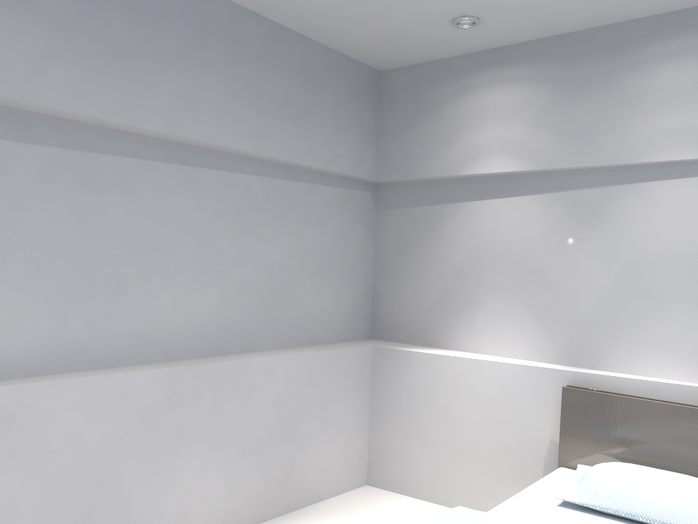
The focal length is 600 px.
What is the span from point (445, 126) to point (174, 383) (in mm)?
2235

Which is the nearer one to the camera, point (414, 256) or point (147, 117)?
point (147, 117)

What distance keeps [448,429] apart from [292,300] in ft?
3.96

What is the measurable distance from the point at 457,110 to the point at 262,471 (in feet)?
7.95

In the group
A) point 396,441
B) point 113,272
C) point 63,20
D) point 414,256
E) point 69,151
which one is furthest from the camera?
point 414,256

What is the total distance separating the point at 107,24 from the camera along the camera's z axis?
8.47 ft

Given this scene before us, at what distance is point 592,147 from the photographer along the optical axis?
325 centimetres

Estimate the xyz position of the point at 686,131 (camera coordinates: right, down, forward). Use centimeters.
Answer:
(166, -64, 298)

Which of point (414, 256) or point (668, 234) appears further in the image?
point (414, 256)

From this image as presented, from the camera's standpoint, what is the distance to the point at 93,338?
8.92 ft

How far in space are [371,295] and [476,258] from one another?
85 cm

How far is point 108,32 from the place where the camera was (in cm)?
259

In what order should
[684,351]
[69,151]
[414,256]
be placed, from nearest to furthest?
[69,151]
[684,351]
[414,256]

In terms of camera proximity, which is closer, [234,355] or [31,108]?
[31,108]

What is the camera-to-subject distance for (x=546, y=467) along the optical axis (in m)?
3.29

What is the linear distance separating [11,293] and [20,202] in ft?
1.21

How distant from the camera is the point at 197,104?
2.96m

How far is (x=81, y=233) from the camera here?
266 cm

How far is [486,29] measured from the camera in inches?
132

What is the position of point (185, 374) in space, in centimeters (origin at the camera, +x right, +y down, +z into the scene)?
(-79, 54, 291)

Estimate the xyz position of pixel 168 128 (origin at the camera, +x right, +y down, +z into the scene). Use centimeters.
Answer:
(-84, -62, 283)

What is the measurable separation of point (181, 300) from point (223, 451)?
31.4 inches

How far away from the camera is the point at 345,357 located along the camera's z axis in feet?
12.3
